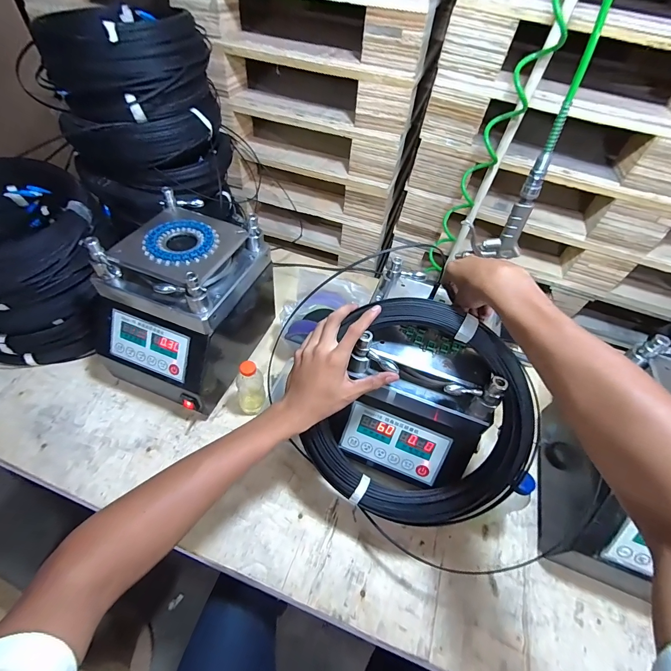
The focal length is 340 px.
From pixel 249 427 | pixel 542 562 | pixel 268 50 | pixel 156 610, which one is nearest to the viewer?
pixel 249 427

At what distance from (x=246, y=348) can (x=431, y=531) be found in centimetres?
52.5

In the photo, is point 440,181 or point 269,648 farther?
point 440,181

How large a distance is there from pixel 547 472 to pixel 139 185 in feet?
3.42

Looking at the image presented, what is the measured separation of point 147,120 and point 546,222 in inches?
35.47

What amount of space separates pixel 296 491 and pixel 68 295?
555 mm

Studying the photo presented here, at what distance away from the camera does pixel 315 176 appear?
3.094 ft

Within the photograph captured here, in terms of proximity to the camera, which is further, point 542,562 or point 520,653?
point 542,562

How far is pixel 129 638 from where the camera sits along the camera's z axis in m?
0.99

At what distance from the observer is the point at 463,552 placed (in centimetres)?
55.7

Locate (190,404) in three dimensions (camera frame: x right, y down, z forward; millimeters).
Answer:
(-264, 125, 615)

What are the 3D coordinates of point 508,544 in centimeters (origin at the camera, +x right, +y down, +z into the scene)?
(29.3, 35.3, 57.2)

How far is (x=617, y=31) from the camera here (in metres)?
0.57

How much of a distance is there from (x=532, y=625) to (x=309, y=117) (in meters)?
1.08

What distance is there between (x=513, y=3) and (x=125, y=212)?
34.67 inches

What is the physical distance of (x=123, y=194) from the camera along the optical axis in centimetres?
77.9

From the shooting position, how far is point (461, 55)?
658 mm

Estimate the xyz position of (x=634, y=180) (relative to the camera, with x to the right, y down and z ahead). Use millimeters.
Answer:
(618, -321, 698)

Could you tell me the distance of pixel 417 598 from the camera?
51.3cm

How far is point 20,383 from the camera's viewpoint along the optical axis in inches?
26.45

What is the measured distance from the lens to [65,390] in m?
0.68

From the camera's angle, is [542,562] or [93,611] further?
[542,562]

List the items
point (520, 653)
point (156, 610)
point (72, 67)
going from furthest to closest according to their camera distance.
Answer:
point (156, 610) → point (72, 67) → point (520, 653)
